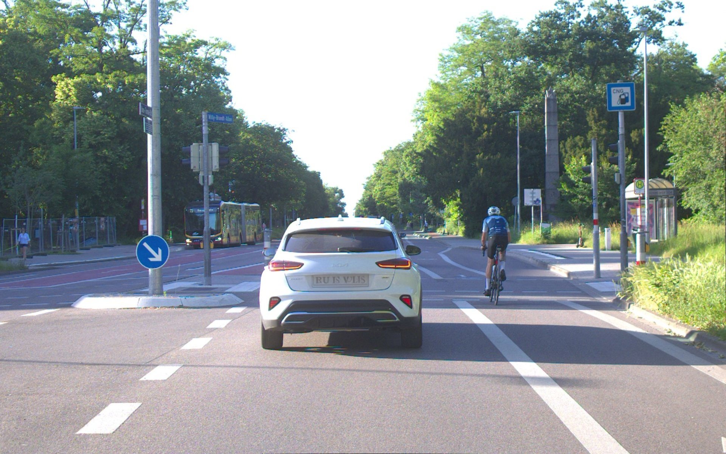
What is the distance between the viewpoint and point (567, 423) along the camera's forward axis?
9429mm

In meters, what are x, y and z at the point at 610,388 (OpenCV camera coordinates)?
(2.15, 1.43, 11.18)

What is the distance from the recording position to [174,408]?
397 inches

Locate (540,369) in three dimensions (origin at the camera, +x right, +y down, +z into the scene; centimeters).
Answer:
(174, 142, 1255)

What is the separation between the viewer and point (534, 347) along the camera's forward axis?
14581mm

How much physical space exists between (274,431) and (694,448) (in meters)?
2.84

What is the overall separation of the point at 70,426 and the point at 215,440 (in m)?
1.29

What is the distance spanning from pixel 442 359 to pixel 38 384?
165 inches

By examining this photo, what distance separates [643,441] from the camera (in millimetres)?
8687

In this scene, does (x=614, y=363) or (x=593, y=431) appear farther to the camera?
(x=614, y=363)

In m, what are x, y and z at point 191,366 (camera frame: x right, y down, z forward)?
(-1.70, 1.43, 13.03)

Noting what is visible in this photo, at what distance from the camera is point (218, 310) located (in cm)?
2090

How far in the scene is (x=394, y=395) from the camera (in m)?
10.6

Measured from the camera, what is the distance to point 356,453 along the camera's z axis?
8.21 meters

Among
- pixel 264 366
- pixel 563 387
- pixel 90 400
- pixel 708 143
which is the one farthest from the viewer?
pixel 708 143

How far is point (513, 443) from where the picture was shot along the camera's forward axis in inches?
336

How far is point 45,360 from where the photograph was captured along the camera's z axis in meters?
13.6

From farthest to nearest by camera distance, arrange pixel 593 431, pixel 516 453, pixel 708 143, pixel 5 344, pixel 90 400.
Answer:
pixel 708 143 → pixel 5 344 → pixel 90 400 → pixel 593 431 → pixel 516 453

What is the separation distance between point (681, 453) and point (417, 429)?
1.85 m

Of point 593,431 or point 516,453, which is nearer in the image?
point 516,453

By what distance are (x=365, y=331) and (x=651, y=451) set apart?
554cm

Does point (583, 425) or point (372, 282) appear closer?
point (583, 425)

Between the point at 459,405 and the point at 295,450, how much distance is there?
7.34ft
